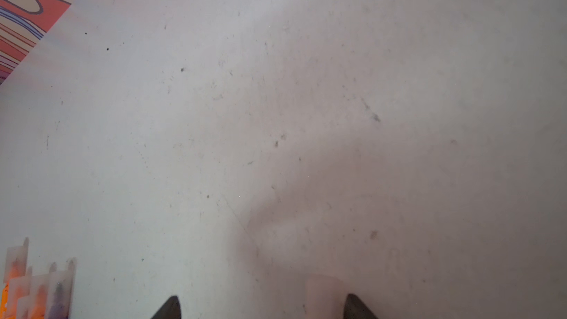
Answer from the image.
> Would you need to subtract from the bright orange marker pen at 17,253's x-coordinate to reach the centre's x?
No.
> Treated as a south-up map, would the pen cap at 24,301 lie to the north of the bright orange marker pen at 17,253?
Yes.
